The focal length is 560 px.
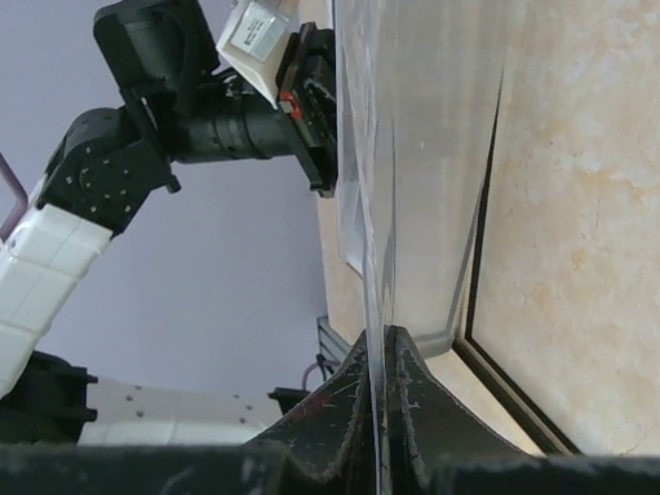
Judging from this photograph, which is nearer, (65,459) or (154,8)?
(65,459)

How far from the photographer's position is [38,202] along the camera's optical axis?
1.343 feet

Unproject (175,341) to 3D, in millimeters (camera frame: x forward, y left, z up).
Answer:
(910, 240, -148)

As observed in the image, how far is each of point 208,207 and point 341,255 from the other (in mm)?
241

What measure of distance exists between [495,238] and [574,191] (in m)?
0.096

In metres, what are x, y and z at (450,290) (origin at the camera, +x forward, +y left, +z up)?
(0.448, -0.098, -0.035)

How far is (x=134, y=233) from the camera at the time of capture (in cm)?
86.4

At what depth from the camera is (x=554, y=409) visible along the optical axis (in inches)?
14.25

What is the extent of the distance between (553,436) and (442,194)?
0.188 metres

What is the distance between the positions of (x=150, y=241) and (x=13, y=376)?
42.3cm

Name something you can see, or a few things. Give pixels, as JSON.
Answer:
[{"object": "clear sheet", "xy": [421, 138]}]

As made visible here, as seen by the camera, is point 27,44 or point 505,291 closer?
point 505,291

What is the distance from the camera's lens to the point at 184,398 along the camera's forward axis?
0.572m

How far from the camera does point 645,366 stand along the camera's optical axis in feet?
0.916

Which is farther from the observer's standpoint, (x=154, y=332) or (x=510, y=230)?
(x=154, y=332)

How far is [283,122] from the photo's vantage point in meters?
0.369

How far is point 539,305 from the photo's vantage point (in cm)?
36.4

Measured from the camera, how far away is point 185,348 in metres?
0.916
